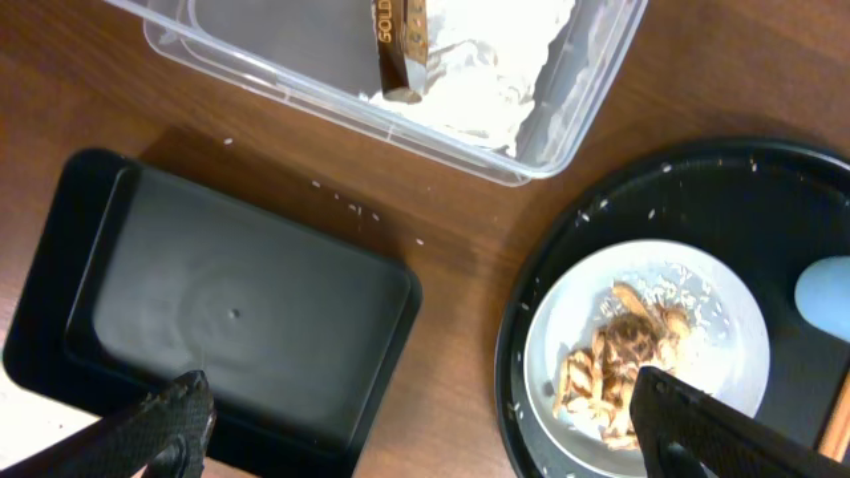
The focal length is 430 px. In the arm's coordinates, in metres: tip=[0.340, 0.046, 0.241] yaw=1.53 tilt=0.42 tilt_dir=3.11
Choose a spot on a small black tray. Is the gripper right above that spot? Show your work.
Small black tray: at (181, 283)
Going straight down, the gripper lands at: (426, 271)
Offset right in the image ≈ -0.199 m
Offset up in the image ≈ -0.012 m
Image right, in the arm's axes = (cos(yaw), sin(yaw)) = (cos(1.53), sin(1.53)) = (0.041, 0.999)
Image up, in the arm's axes = (-sin(yaw), cos(yaw)) = (-0.999, 0.041)
Move = offset right × image right + offset up × image up = -0.199 × (0.041, 0.999) + (-0.012) × (-0.999, 0.041) = (0.004, -0.199) m
New position = tip + move = (0.340, 0.046) + (0.004, -0.199) = (0.344, -0.153) m
Length of the move = √(0.004² + (-0.199)²) = 0.199 m
Lined up (within 0.02 m)? 0.199 ≥ 0.02, so no
